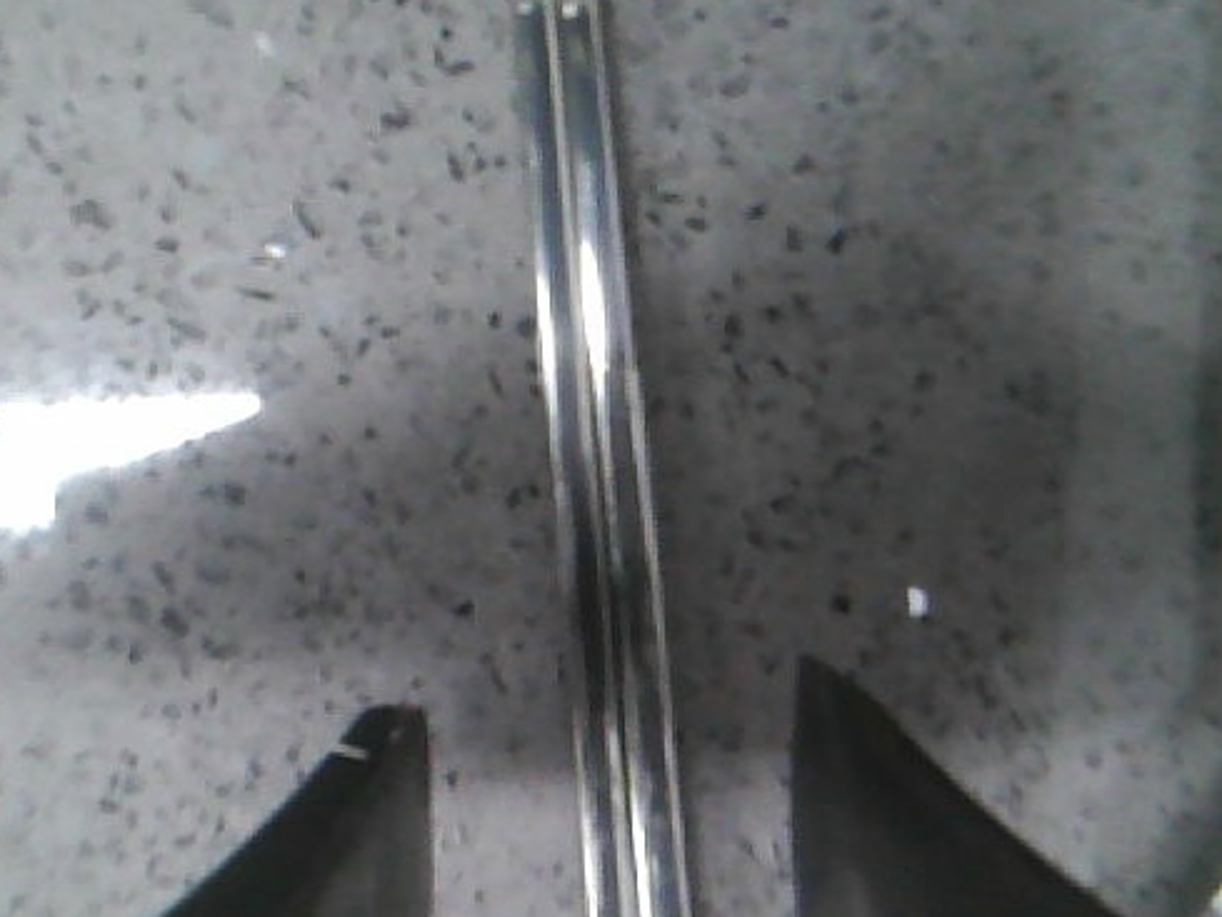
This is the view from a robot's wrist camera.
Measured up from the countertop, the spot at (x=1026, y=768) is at 0 millimetres.
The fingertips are 27 millimetres off the countertop.
